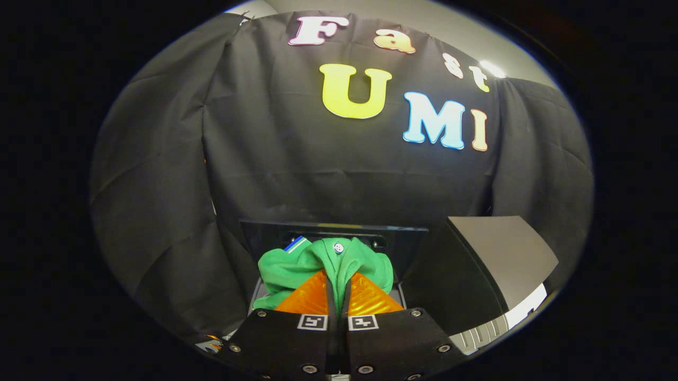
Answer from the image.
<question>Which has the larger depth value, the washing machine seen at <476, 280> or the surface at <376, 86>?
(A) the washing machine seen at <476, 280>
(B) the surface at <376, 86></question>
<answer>B</answer>
